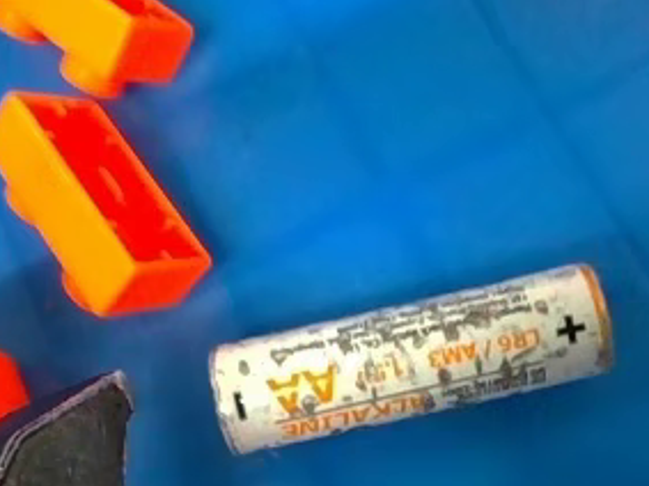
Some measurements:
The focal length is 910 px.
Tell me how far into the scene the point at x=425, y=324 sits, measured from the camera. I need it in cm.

Roughly 11 cm from the viewpoint.

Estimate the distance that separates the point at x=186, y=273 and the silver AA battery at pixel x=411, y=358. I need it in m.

It's about 0.03 m.

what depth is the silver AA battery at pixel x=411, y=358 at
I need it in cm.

11 cm from the camera.

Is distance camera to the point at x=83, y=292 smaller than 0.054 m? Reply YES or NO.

NO

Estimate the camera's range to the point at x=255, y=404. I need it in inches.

4 in from the camera.

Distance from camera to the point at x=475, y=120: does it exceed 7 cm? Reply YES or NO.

YES

